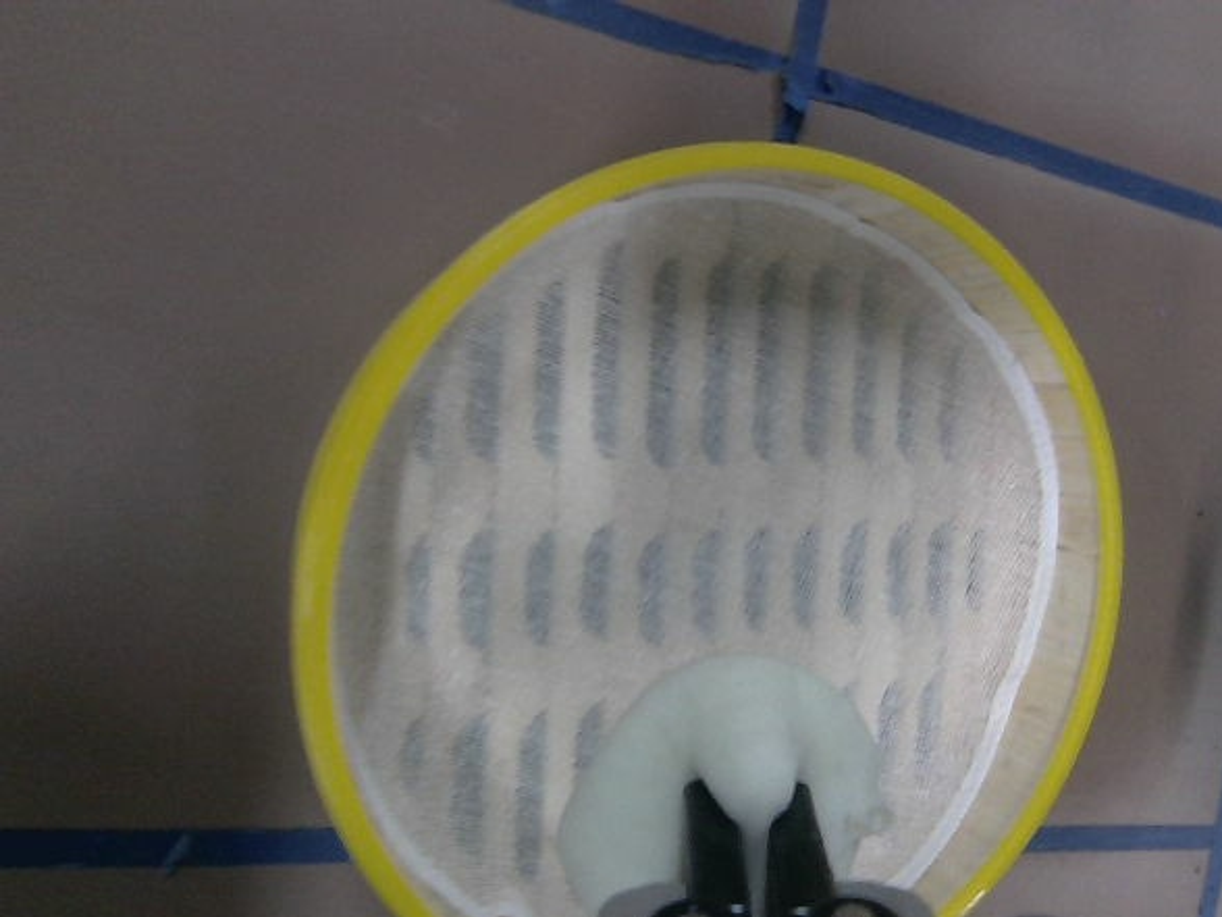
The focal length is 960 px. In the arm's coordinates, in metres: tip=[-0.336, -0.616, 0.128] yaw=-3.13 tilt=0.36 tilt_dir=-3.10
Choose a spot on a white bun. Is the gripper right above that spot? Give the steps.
White bun: pixel (643, 782)
Going straight down, the gripper lands at: (617, 722)
Error right in the picture ≈ -0.009 m (measured in the arm's xy plane; from this camera angle, the point appears right of the landing spot)
Error up in the picture ≈ 0.003 m
Picture right, in the arm's axes = (cos(yaw), sin(yaw)) = (cos(-3.13), sin(-3.13)) = (-1.000, -0.012)
Picture up, in the arm's axes = (-sin(yaw), cos(yaw)) = (0.012, -1.000)
Move = error right · picture right + error up · picture up = -0.009 · (-1.000, -0.012) + 0.003 · (0.012, -1.000) = (0.009, -0.003) m
Target = tip + move = (-0.336, -0.616) + (0.009, -0.003) = (-0.327, -0.619) m
Length of the move = √(0.009² + (-0.003)²) = 0.009 m
Lined up (within 0.02 m)? 0.009 < 0.02, so yes
